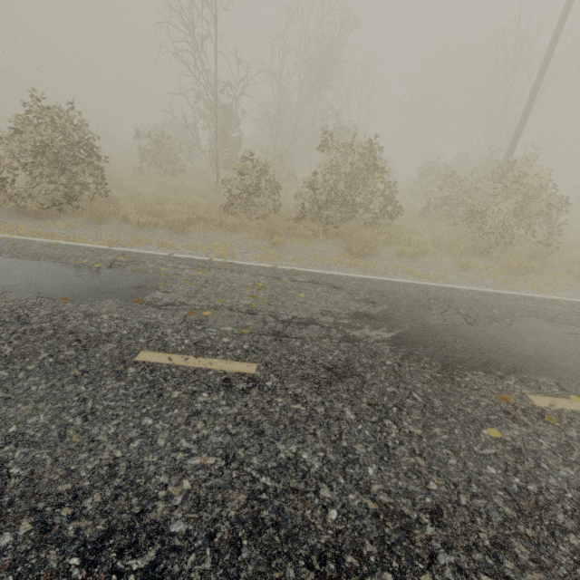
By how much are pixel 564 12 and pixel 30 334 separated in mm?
17889

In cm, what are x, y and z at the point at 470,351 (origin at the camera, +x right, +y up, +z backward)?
(278, -94, -445)

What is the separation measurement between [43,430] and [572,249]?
1537cm

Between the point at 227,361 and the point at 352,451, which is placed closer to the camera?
the point at 352,451

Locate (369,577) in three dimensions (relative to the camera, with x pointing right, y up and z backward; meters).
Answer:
(0.55, -2.00, -2.02)

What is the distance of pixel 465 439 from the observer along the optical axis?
3.04 meters

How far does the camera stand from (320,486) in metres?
2.50

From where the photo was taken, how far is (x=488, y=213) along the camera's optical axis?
969cm

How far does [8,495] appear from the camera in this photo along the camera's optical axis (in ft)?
7.33

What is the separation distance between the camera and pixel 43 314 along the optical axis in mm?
4234

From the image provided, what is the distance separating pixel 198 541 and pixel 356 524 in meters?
1.21

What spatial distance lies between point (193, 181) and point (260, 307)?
14.1 m

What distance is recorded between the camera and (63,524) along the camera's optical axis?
211 cm

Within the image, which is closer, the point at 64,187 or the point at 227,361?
the point at 227,361

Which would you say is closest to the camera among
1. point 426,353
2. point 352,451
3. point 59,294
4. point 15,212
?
point 352,451

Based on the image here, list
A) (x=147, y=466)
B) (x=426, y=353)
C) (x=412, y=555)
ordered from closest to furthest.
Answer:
1. (x=412, y=555)
2. (x=147, y=466)
3. (x=426, y=353)

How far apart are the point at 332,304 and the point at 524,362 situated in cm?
301

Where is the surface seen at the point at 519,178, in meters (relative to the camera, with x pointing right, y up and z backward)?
(7.74, 3.74, -9.77)

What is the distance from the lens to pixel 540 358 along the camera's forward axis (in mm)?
4465

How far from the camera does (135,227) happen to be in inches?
352

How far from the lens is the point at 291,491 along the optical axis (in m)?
2.44

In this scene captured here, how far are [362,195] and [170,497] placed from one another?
989 centimetres

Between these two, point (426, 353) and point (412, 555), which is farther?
point (426, 353)
